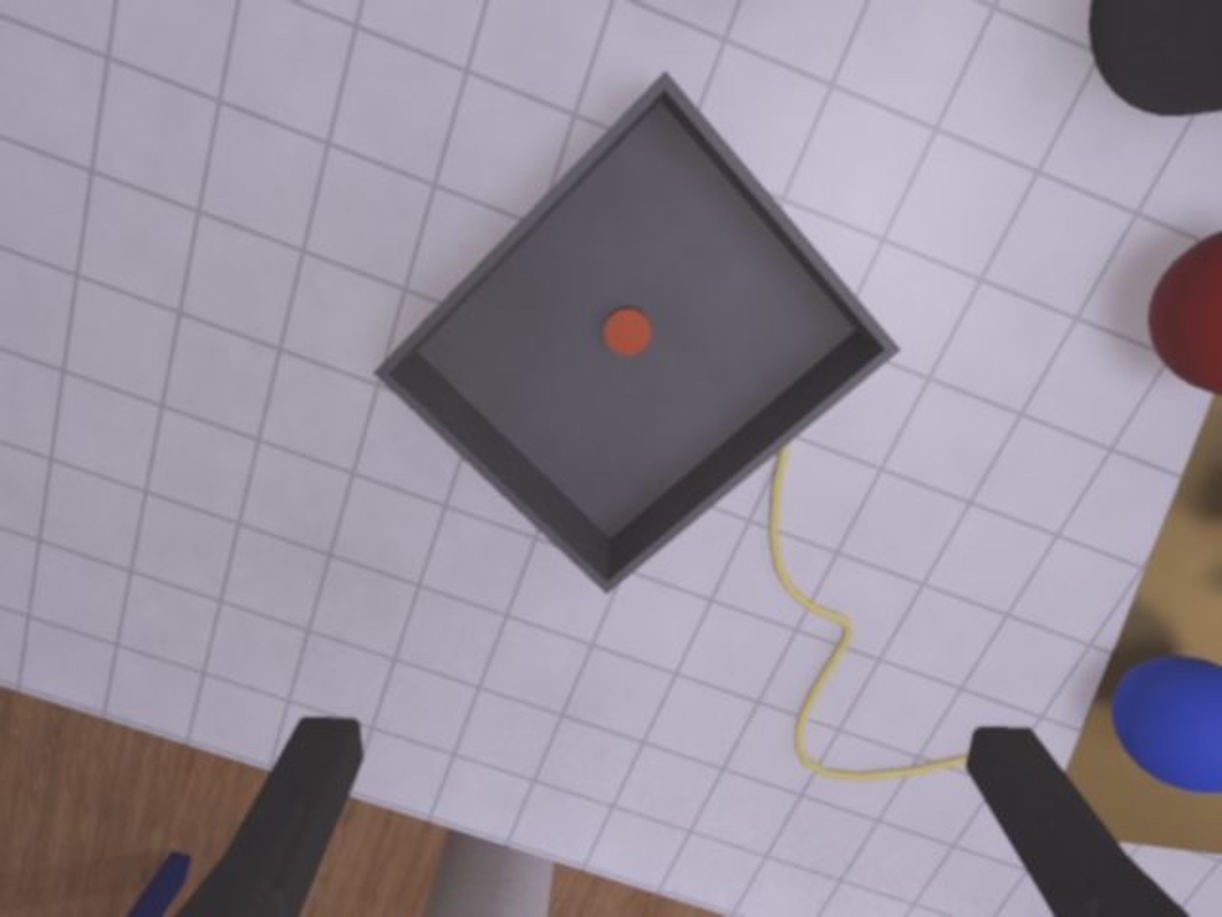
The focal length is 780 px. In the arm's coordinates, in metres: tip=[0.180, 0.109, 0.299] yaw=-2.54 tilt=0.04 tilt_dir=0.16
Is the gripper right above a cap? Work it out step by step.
Cap: at (627, 329)
Where the gripper would land: (647, 363)
Error right in the picture ≈ -0.009 m
Error up in the picture ≈ 0.017 m
Picture right, in the arm's axes = (cos(yaw), sin(yaw)) = (cos(-2.54), sin(-2.54)) = (-0.824, -0.566)
Picture up, in the arm's axes = (-sin(yaw), cos(yaw)) = (0.566, -0.824)
Move = error right × picture right + error up × picture up = -0.009 × (-0.824, -0.566) + 0.017 × (0.566, -0.824) = (0.017, -0.009) m
New position = tip + move = (0.180, 0.109) + (0.017, -0.009) = (0.197, 0.100) m
Length of the move = √(0.017² + (-0.009)²) = 0.019 m
Lined up (within 0.02 m)? 0.019 < 0.02, so yes
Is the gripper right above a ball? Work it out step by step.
Ball: at (1173, 721)
Where the gripper would land: (647, 363)
Error right in the picture ≈ 0.237 m
Error up in the picture ≈ -0.143 m
Picture right, in the arm's axes = (cos(yaw), sin(yaw)) = (cos(-2.54), sin(-2.54)) = (-0.824, -0.566)
Picture up, in the arm's axes = (-sin(yaw), cos(yaw)) = (0.566, -0.824)
Move = error right × picture right + error up × picture up = 0.237 × (-0.824, -0.566) + (-0.143) × (0.566, -0.824) = (-0.276, -0.016) m
New position = tip + move = (0.180, 0.109) + (-0.276, -0.016) = (-0.096, 0.093) m
Length of the move = √((-0.276)² + (-0.016)²) = 0.276 m
Lined up (within 0.02 m)? 0.276 ≥ 0.02, so no
